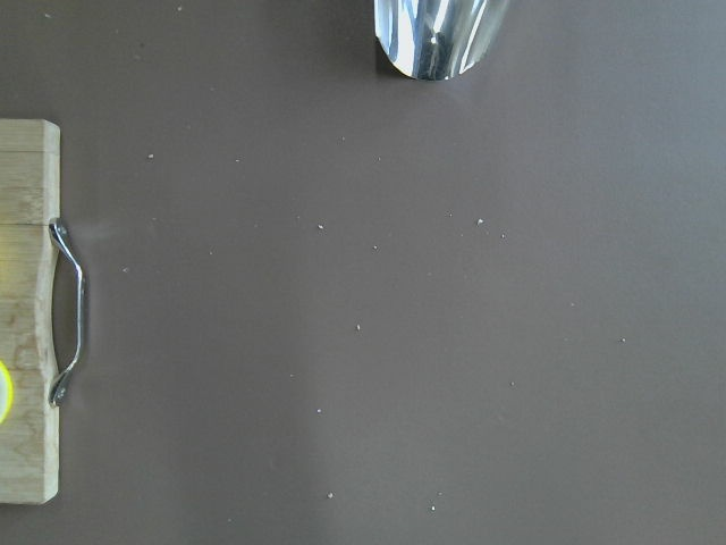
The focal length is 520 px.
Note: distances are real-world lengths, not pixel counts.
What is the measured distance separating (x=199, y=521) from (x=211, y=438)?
0.180ft

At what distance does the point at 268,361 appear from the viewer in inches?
13.40

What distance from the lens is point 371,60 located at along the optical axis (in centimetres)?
33.8

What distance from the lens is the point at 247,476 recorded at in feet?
1.12

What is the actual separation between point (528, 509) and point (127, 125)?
0.36 metres

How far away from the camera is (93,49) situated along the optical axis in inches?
13.27

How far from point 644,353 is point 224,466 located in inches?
11.17

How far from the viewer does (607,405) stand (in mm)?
342

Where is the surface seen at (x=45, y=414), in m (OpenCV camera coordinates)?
(-0.199, 0.090, 0.327)

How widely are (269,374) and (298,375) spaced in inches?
0.75

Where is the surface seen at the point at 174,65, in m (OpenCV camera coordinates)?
(-0.123, -0.132, 0.338)

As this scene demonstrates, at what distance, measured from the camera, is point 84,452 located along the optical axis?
1.116 feet

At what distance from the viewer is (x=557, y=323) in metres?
0.34

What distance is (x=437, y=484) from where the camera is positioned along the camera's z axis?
0.34 m

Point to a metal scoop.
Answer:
(438, 34)
